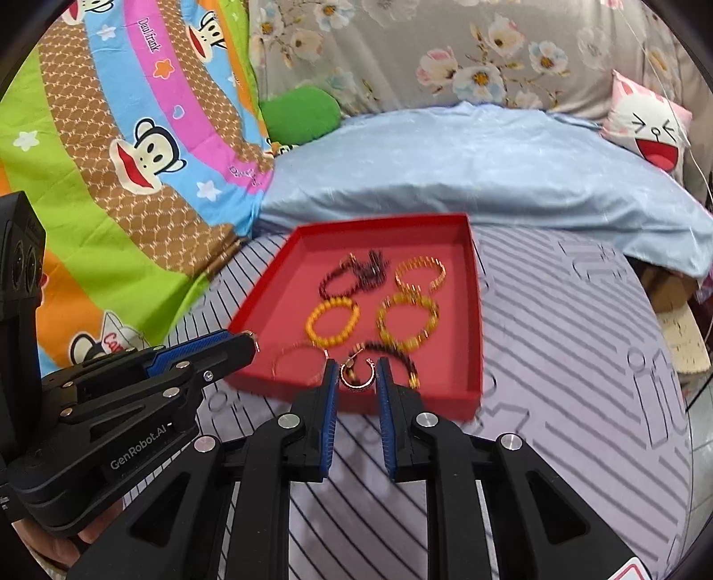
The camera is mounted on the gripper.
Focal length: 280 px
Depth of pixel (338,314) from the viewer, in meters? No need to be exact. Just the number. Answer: 0.31
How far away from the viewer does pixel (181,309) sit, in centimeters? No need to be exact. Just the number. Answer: 42
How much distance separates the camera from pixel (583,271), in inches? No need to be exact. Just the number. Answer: 10
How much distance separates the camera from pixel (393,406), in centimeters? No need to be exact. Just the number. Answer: 9
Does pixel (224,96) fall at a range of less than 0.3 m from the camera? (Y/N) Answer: N
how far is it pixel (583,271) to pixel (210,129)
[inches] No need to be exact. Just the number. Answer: 34
